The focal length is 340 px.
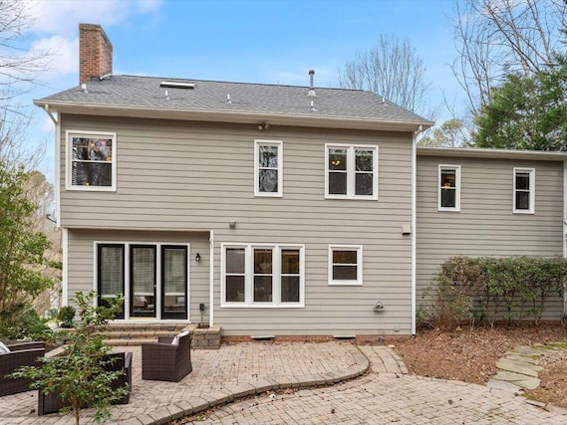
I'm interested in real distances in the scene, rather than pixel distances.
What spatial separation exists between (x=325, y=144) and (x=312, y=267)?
300cm

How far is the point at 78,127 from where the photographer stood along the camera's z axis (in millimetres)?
7591

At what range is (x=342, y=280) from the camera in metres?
8.46

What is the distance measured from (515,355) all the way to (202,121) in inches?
326

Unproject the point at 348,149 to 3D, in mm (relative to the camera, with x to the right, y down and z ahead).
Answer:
(1596, -1552, 8561)

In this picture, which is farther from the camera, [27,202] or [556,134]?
[556,134]

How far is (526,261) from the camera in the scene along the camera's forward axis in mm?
8842

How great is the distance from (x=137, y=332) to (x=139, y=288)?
3.49ft

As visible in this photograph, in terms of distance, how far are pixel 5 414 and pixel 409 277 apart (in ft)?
26.2

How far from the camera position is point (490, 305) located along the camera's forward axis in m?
9.37

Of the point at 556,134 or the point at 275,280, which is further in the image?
the point at 556,134

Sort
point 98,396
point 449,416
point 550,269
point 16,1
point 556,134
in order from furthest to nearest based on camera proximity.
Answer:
point 556,134 > point 550,269 > point 16,1 > point 449,416 > point 98,396

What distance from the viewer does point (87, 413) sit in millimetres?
4261

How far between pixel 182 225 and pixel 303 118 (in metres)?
3.75

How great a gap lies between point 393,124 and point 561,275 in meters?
5.80

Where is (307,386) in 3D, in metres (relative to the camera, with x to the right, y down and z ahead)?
(0.37, 2.73, 5.41)

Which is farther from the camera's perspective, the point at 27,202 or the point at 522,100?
the point at 522,100

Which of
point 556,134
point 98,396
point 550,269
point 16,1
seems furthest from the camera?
point 556,134

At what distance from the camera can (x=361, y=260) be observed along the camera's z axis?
8.48 m

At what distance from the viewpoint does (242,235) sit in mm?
8161

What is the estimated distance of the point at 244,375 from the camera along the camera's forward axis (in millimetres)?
5694

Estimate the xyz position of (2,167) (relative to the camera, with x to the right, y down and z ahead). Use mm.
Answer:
(-6758, -1078, 8068)

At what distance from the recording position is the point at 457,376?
5950 millimetres
